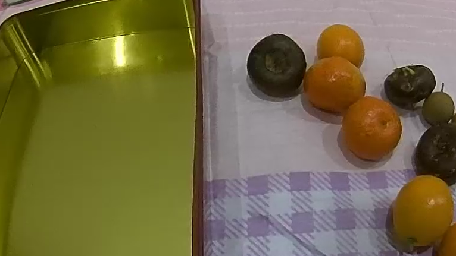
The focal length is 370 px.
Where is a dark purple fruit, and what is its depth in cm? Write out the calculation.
Pixel: (274, 62)
Edge pixels: (255, 44), (299, 88)
Span in pixels = sqrt((299 - 255)^2 + (88 - 44)^2) = 62 px
True span ≈ 4.2 cm
Distance = focal length * true span / span in pixels = 370 * 4.2 / 62 = 25.1 cm
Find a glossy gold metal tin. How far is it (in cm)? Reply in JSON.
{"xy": [69, 164], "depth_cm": 23.8}
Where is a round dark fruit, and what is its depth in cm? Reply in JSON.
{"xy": [446, 148], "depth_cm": 18.6}
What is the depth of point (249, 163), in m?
0.226
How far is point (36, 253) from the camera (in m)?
0.207
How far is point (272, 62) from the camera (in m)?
0.237
